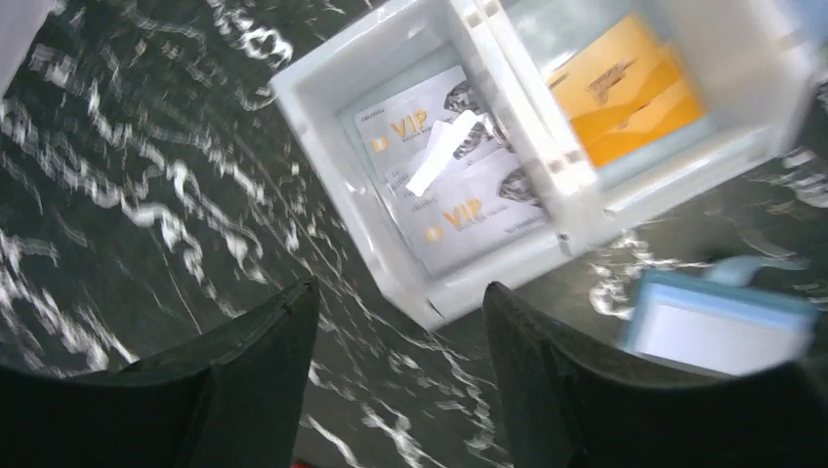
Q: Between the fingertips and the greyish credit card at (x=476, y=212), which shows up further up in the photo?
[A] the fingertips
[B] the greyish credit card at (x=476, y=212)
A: [B] the greyish credit card at (x=476, y=212)
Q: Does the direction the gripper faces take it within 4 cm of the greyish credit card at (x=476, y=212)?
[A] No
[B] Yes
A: [A] No
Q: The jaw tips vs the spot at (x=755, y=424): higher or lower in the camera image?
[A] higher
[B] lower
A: [A] higher
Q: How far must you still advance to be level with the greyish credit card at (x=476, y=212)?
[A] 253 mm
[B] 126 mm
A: [B] 126 mm
